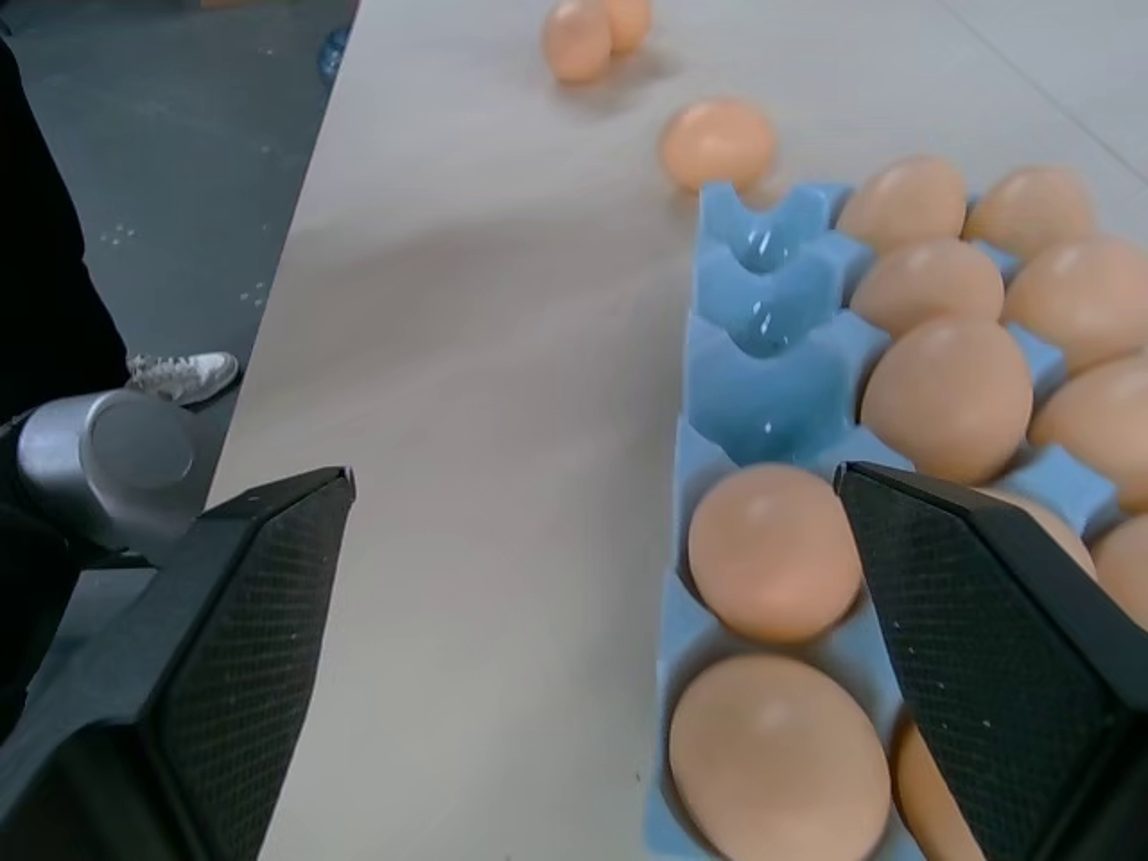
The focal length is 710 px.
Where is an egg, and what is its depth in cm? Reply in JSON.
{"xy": [779, 770], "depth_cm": 12.8}
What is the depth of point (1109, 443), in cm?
17.4
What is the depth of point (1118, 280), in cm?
19.9
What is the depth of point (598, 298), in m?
0.28
